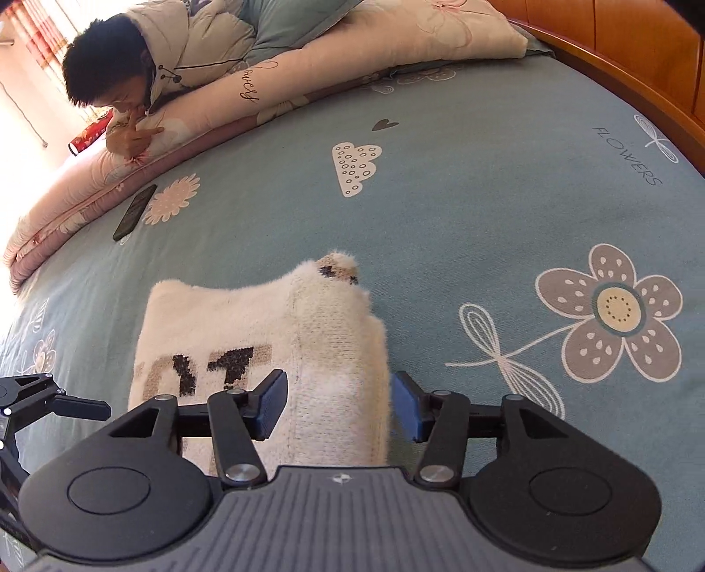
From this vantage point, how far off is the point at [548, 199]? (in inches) About 11.6 inches from the camera.
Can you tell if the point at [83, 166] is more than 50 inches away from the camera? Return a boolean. false
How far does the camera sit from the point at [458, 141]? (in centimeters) Its depth is about 38.7 centimeters.
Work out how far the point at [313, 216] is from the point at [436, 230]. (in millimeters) My estimate is 150 millimeters.
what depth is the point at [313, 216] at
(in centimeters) Around 38.7 centimeters.
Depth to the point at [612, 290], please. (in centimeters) Depth: 22.3 centimeters.
